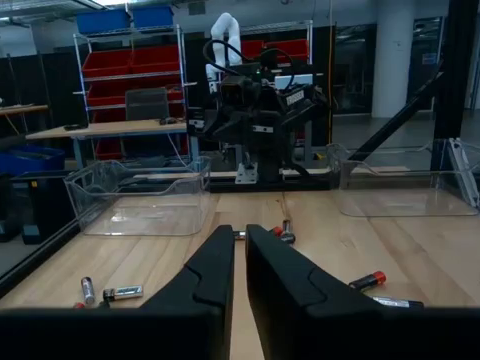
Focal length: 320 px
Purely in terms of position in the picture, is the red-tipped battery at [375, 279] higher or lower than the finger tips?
Lower.
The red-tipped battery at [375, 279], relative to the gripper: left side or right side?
Right.
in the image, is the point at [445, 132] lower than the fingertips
No.
